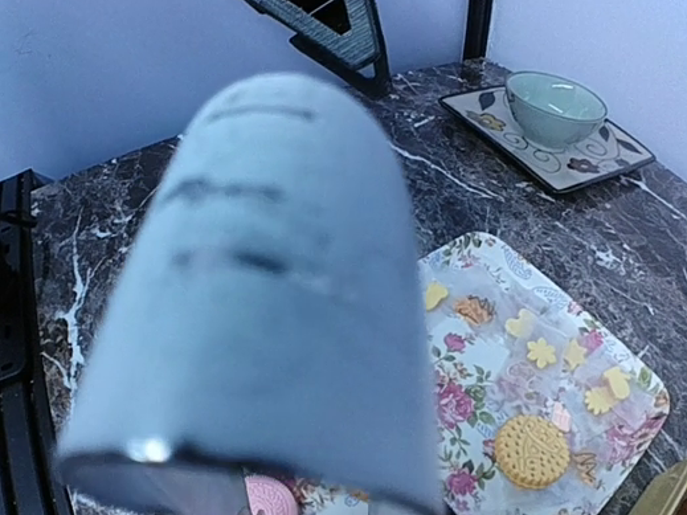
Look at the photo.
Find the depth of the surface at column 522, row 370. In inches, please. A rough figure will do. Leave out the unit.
11
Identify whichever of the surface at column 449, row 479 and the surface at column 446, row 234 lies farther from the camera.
surface at column 446, row 234
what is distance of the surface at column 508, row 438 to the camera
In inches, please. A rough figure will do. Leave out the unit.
9
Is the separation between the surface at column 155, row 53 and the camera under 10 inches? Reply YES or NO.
NO
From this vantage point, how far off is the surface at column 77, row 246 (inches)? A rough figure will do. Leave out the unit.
14
